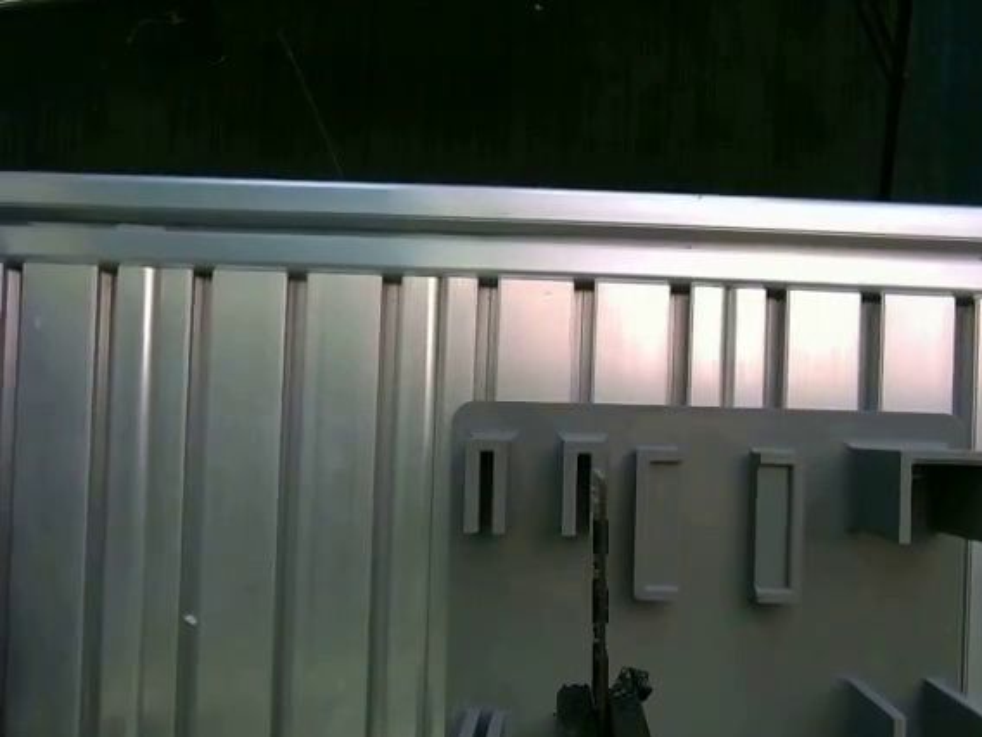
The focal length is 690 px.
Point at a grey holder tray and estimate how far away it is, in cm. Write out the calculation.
Position in the image: (789, 554)
Edges: (450, 593), (963, 614)
Apparent size = sqrt((963 - 450)**2 + (614 - 593)**2) = 513 px
True size ~ 20.7 cm
Depth = focal length * true size / apparent size = 690 * 20.7 / 513 = 27.8 cm
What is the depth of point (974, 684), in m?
0.277
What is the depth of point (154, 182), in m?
0.280
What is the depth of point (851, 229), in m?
0.281
